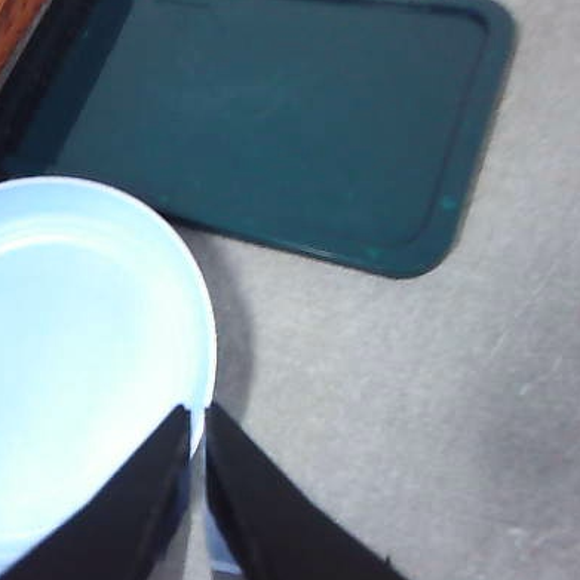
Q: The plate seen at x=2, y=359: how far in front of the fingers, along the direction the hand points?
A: 192 millimetres
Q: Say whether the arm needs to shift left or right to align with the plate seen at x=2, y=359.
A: left
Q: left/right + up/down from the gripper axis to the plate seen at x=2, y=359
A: left: 97 millimetres, then down: 96 millimetres
